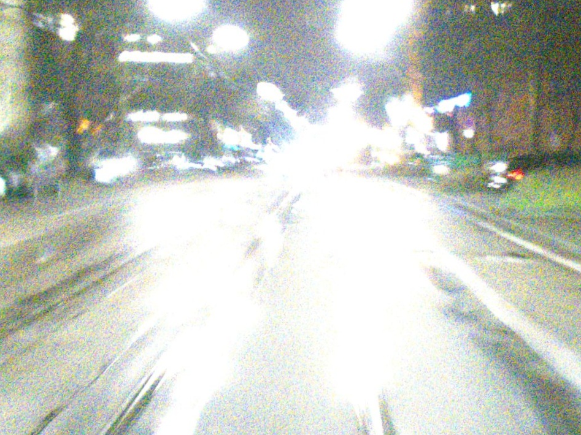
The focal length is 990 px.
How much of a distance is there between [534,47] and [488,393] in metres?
34.2

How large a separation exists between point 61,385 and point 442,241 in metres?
10.8

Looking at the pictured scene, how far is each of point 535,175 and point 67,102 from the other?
18.1 m

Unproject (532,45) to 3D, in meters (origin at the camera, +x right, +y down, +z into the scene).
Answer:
(9.64, -6.55, 38.64)

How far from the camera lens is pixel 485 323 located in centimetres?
890

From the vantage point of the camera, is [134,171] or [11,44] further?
[134,171]

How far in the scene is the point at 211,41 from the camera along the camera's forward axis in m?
62.8

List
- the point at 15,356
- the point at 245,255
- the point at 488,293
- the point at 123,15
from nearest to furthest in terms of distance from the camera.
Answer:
the point at 15,356
the point at 488,293
the point at 245,255
the point at 123,15

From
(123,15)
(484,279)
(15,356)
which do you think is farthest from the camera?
(123,15)

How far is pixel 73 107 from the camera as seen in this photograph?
117 feet

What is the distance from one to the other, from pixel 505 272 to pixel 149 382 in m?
6.79

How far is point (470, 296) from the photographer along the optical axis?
34.4 ft

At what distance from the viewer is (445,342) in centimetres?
794

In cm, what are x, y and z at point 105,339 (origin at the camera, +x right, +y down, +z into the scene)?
(-147, 92, 809)

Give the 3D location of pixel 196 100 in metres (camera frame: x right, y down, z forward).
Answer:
(-6.16, -7.36, 65.36)

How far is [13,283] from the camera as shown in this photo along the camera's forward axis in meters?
11.7

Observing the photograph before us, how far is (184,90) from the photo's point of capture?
211 feet

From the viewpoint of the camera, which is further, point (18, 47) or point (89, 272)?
point (18, 47)

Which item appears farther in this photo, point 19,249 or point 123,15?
point 123,15

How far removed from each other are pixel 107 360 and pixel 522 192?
59.0 ft

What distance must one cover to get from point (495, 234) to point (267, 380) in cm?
1141

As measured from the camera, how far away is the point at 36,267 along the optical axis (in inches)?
502

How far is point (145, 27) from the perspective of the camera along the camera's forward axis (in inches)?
1757
